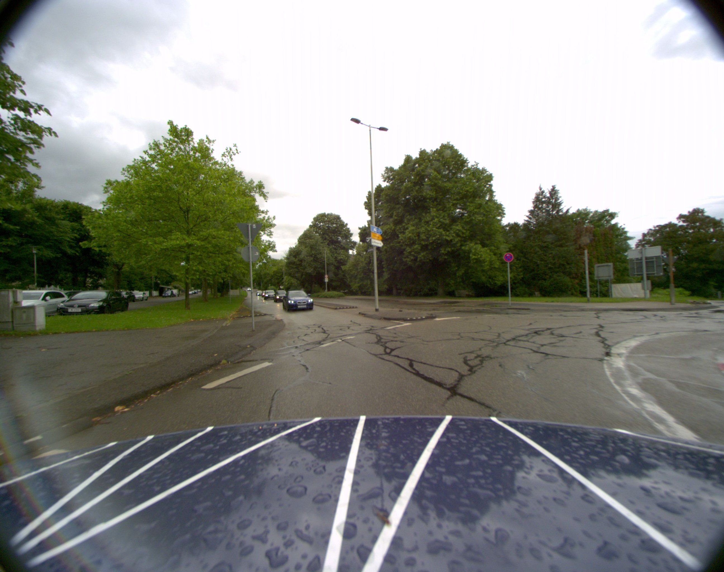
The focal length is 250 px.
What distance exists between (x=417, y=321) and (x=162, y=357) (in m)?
8.37

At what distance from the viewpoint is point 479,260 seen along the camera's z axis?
2265cm

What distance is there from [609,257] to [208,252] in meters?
44.7

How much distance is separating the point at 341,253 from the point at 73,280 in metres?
46.1

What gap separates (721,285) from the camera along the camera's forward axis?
78.1 m

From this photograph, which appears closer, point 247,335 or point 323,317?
point 247,335

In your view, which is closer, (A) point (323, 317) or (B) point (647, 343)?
(B) point (647, 343)

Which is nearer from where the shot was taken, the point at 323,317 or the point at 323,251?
the point at 323,317

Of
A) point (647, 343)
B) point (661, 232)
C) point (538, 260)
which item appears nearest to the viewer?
point (647, 343)

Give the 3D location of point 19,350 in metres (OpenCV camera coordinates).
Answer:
(-9.35, 1.67, 6.91)

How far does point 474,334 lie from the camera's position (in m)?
8.03

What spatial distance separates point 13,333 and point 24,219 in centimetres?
2355

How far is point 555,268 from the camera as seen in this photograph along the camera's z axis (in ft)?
91.4

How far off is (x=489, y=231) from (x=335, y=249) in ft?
120

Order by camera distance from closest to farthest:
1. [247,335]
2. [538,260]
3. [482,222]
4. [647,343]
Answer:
[647,343]
[247,335]
[482,222]
[538,260]

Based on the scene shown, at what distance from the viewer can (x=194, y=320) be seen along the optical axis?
14.3 meters

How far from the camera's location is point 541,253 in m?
28.1

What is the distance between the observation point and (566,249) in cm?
2727

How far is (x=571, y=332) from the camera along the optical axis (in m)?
7.84

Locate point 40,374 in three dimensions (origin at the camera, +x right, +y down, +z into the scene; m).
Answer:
(-6.36, 1.69, 5.01)

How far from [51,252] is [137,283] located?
106 ft

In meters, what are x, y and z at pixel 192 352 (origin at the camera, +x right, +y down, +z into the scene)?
(-4.51, 1.68, 6.72)

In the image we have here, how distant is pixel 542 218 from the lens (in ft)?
96.1
